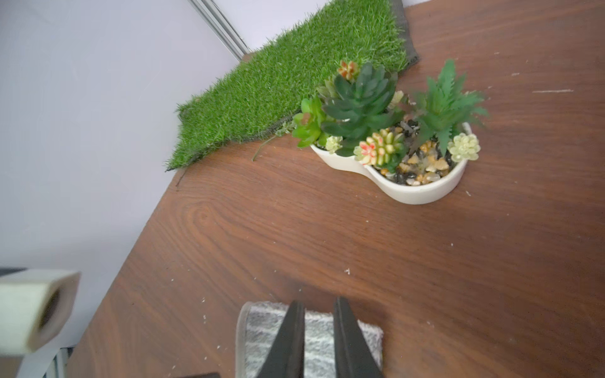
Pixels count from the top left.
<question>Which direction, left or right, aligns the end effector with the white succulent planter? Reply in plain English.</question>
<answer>To center on the white succulent planter, the arm must translate right.</answer>
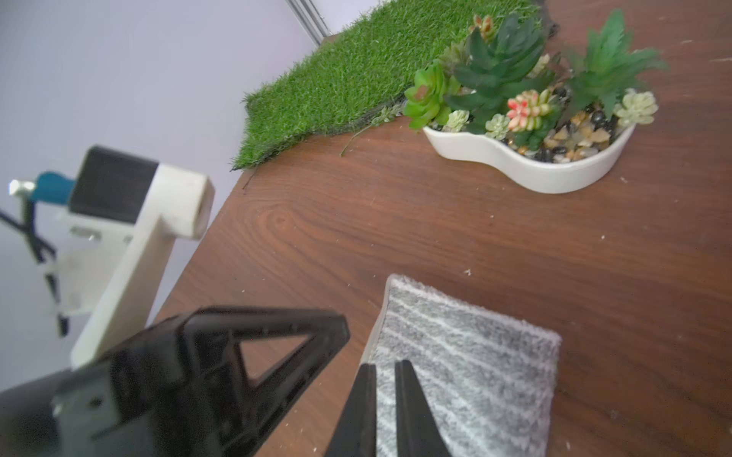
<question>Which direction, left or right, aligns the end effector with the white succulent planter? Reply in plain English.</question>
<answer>To center on the white succulent planter, the arm must translate right.</answer>
